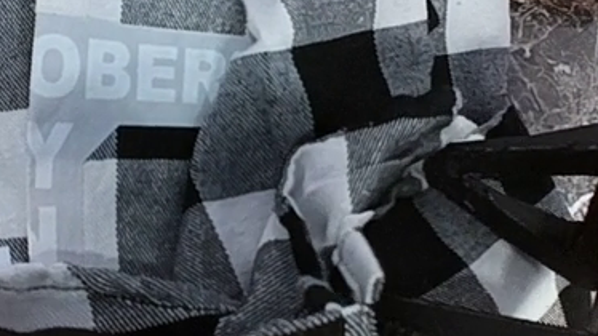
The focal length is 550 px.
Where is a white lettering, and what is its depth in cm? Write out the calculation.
Position in the image: (147, 69)
Edge pixels: (157, 45), (157, 101)
Span in the image = 101 - 45 = 56 px
True span ~ 1.5 cm
Depth = focal length * true span / span in the image = 550 * 1.5 / 56 = 14.7 cm
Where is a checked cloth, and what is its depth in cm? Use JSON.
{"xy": [179, 2], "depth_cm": 15.2}
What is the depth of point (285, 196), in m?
0.15
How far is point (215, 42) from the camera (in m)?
0.16
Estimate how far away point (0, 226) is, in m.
0.13
